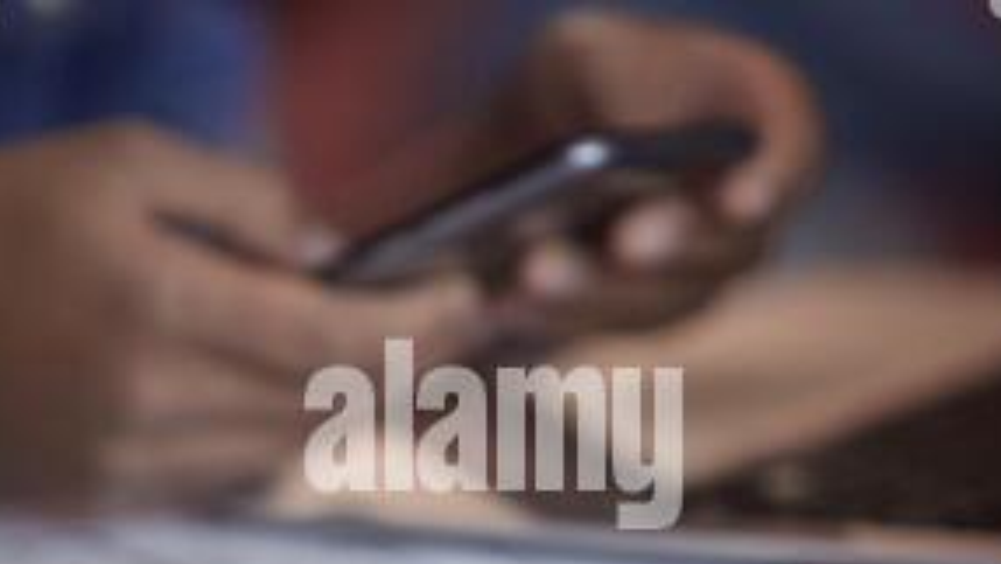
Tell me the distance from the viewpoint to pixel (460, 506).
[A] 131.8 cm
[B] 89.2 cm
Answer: [B] 89.2 cm
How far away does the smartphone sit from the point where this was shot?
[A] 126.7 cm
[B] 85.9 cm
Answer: [B] 85.9 cm
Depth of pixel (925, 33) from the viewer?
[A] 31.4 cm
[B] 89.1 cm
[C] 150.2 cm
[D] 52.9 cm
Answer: [B] 89.1 cm
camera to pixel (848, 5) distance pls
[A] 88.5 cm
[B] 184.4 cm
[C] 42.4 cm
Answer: [A] 88.5 cm
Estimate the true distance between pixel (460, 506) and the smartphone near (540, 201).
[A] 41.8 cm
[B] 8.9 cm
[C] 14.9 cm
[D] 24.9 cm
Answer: [B] 8.9 cm
